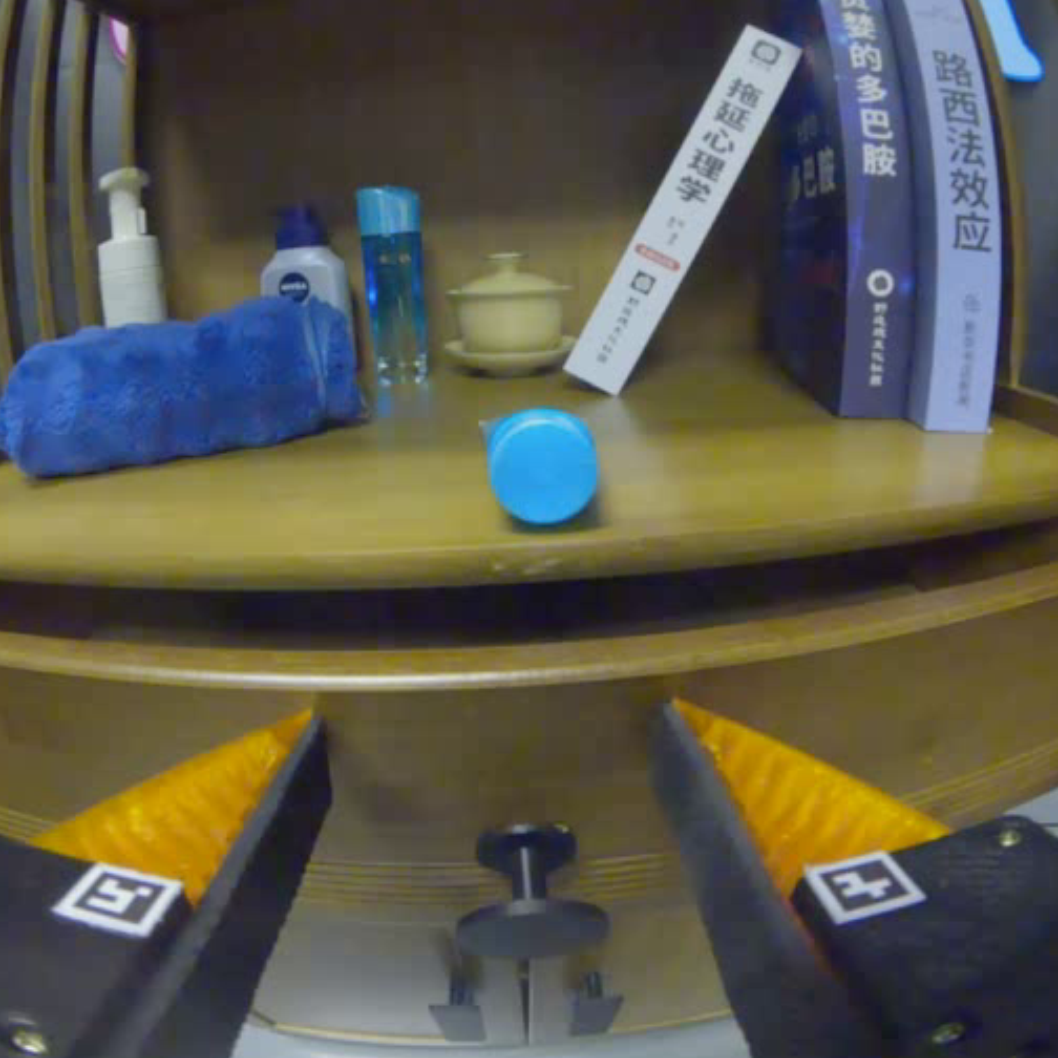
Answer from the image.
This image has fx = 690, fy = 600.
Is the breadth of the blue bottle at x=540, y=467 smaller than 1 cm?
no
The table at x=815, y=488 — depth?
approximately 21.4 cm
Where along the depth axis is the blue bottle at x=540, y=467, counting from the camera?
approximately 18.9 cm
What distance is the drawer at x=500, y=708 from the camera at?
approximately 14.1 cm
